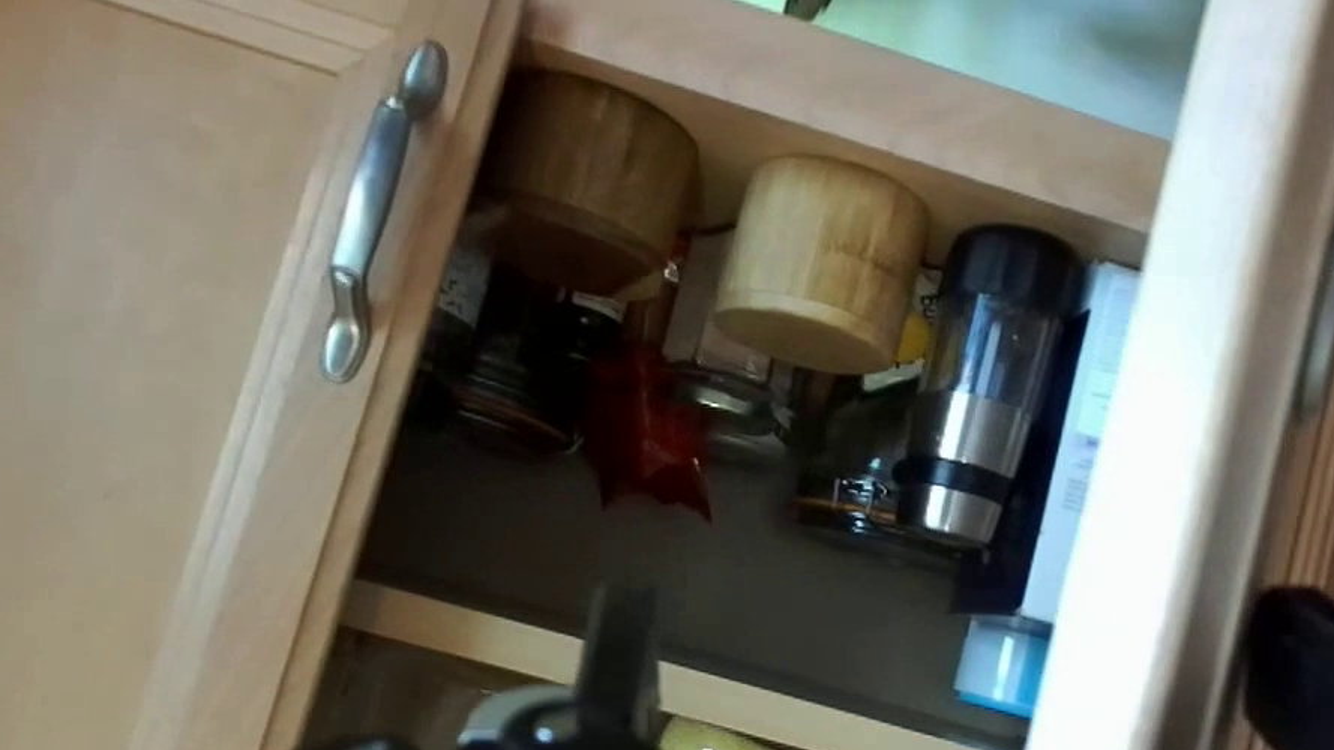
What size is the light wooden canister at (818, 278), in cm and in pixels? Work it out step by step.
Physical size ≈ 9.5 cm
Edges: (796, 363), (850, 163)
Size in the image = √((850 - 796)² + (363 - 163)²) = 207 px
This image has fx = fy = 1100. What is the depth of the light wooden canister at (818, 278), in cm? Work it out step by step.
Distance = focal length · physical size / size in the image = 1100 · 9.5 / 207 = 50.5 cm
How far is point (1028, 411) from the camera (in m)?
0.494
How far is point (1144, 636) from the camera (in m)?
0.137
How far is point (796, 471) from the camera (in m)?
0.694
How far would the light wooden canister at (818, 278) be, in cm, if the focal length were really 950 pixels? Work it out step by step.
Distance = focal length · physical size / size in the image = 950 · 9.5 / 207 = 43.6 cm
